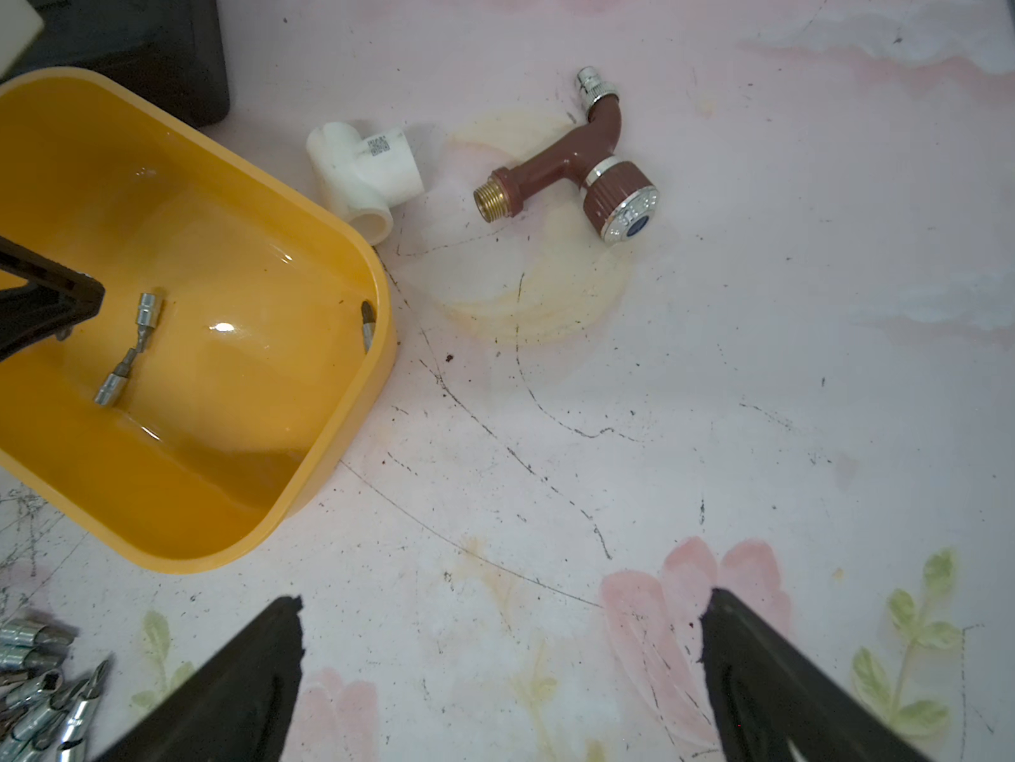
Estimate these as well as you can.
Tapping the white pipe fitting seen at [366, 170] on its right side as the camera sees it: will that move the white pipe fitting seen at [366, 170] away from the brown tap seen at [620, 192]?
Answer:
Yes.
A box must be placed so both the white pipe fitting seen at [366, 170] and the brown tap seen at [620, 192] are to its left in the image. Which one should it sit just beside, the white pipe fitting seen at [366, 170] or the brown tap seen at [620, 192]?
Answer:
The brown tap.
